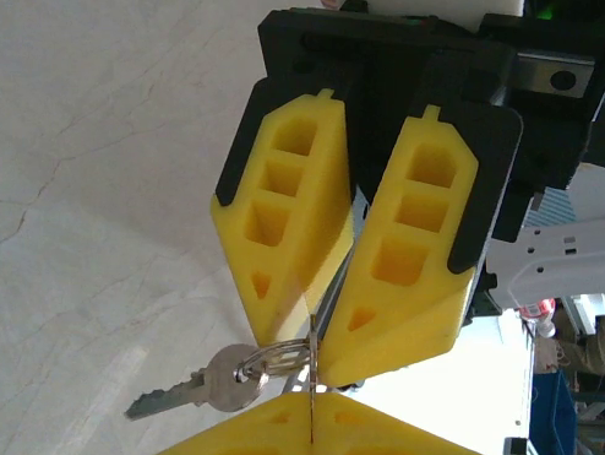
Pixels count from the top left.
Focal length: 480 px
From the lens, the point at x=551, y=178 is about 14cm away.
From the viewpoint of this photo, the point at x=430, y=16 is 13cm away.
The camera depth at the point at x=76, y=359 is 28cm.
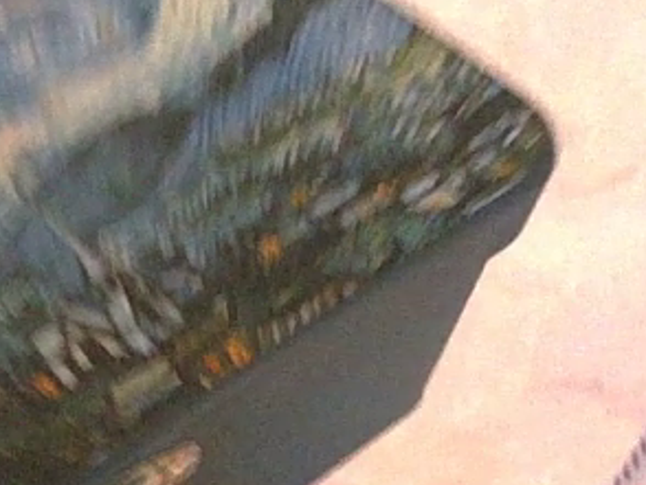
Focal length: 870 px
From the lens, the point at x=574, y=314 is about 50cm away.
From the viewpoint of this photo, the point at x=528, y=251 is 44cm away.
The camera depth at the point at x=561, y=422 is 55cm.
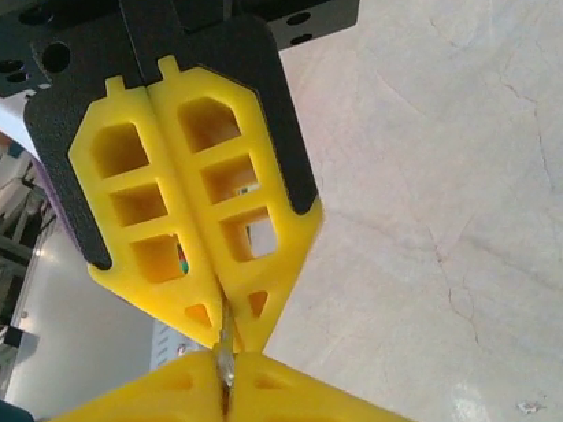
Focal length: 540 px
From the lens, the point at x=463, y=393 is about 27cm away.
From the viewpoint of this photo, the point at x=347, y=144 is 43cm away.
The camera depth at the point at x=319, y=206 is 11cm.
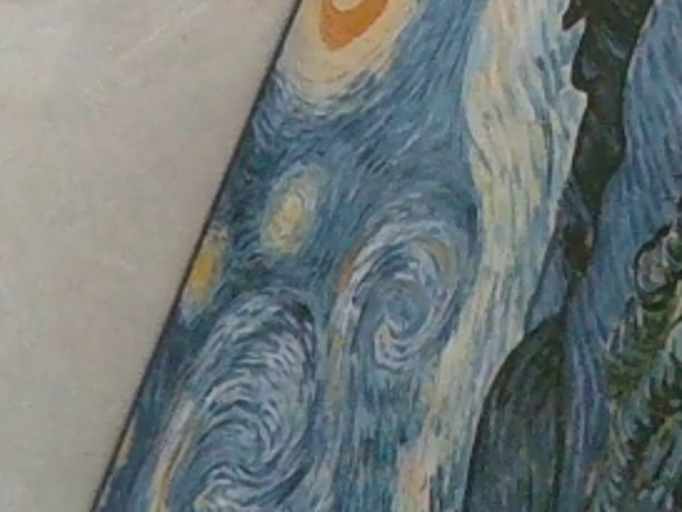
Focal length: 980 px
From the lens, the point at x=470, y=490 is about 11cm away.
From the viewpoint of this photo, the point at x=600, y=253 is 11cm away.
The camera depth at the point at x=333, y=206 is 15cm.
